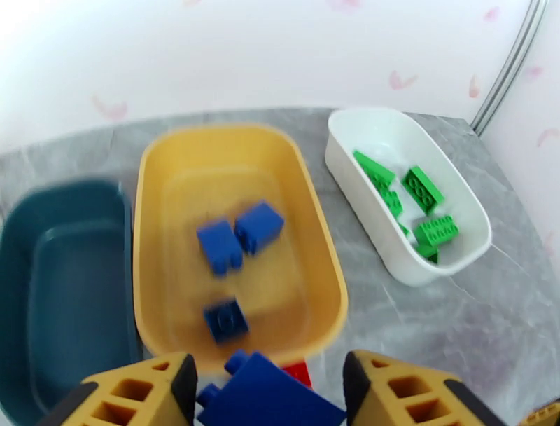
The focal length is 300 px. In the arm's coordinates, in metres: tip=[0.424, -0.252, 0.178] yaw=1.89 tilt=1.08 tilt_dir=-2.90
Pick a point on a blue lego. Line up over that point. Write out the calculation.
Blue lego: at (269, 396)
Going straight down, the gripper lands at: (278, 364)
Offset right in the image ≈ -0.004 m
Offset up in the image ≈ -0.011 m
Image right, in the arm's axes = (cos(yaw), sin(yaw)) = (cos(1.89), sin(1.89)) = (-0.314, 0.949)
Image up, in the arm's axes = (-sin(yaw), cos(yaw)) = (-0.949, -0.314)
Move = offset right × image right + offset up × image up = -0.004 × (-0.314, 0.949) + (-0.011) × (-0.949, -0.314) = (0.012, 0.000) m
Target = tip + move = (0.424, -0.252) + (0.012, 0.000) = (0.436, -0.252) m
Length of the move = √(0.012² + 0.000²) = 0.012 m
Already lined up (within 0.02 m)? 0.012 < 0.02, so yes
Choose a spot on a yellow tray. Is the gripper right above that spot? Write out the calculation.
Yellow tray: at (210, 151)
Going straight down, the gripper lands at: (278, 364)
Offset right in the image ≈ -0.053 m
Offset up in the image ≈ 0.239 m
Image right, in the arm's axes = (cos(yaw), sin(yaw)) = (cos(1.89), sin(1.89)) = (-0.314, 0.949)
Image up, in the arm's axes = (-sin(yaw), cos(yaw)) = (-0.949, -0.314)
Move = offset right × image right + offset up × image up = -0.053 × (-0.314, 0.949) + 0.239 × (-0.949, -0.314) = (-0.210, -0.125) m
Target = tip + move = (0.424, -0.252) + (-0.210, -0.125) = (0.214, -0.377) m
Length of the move = √((-0.210)² + (-0.125)²) = 0.244 m
Lined up (within 0.02 m)? 0.244 ≥ 0.02, so no
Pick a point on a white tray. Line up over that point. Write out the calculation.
White tray: at (371, 130)
Going straight down, the gripper lands at: (278, 364)
Offset right in the image ≈ 0.167 m
Offset up in the image ≈ 0.323 m
Image right, in the arm's axes = (cos(yaw), sin(yaw)) = (cos(1.89), sin(1.89)) = (-0.314, 0.949)
Image up, in the arm's axes = (-sin(yaw), cos(yaw)) = (-0.949, -0.314)
Move = offset right × image right + offset up × image up = 0.167 × (-0.314, 0.949) + 0.323 × (-0.949, -0.314) = (-0.359, 0.057) m
Target = tip + move = (0.424, -0.252) + (-0.359, 0.057) = (0.065, -0.195) m
Length of the move = √((-0.359)² + 0.057²) = 0.363 m
Already lined up (within 0.02 m)? 0.363 ≥ 0.02, so no
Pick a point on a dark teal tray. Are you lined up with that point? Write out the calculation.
Dark teal tray: at (63, 281)
Going straight down, the gripper lands at: (278, 364)
Offset right in the image ≈ -0.201 m
Offset up in the image ≈ 0.076 m
Image right, in the arm's axes = (cos(yaw), sin(yaw)) = (cos(1.89), sin(1.89)) = (-0.314, 0.949)
Image up, in the arm's axes = (-sin(yaw), cos(yaw)) = (-0.949, -0.314)
Move = offset right × image right + offset up × image up = -0.201 × (-0.314, 0.949) + 0.076 × (-0.949, -0.314) = (-0.009, -0.215) m
Target = tip + move = (0.424, -0.252) + (-0.009, -0.215) = (0.415, -0.467) m
Length of the move = √((-0.009)² + (-0.215)²) = 0.215 m
Lined up (within 0.02 m)? 0.215 ≥ 0.02, so no
